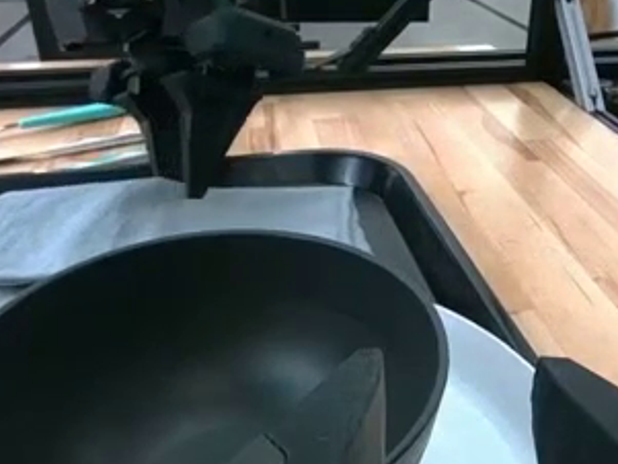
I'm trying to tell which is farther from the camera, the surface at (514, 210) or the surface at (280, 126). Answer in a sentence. The surface at (280, 126) sits farther back.
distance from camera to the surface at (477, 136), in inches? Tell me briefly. 23.1in.
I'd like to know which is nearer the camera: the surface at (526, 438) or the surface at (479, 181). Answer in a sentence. It looks like the surface at (526, 438) is nearer.
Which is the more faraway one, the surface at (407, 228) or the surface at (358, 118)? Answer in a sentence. The surface at (358, 118) is further.
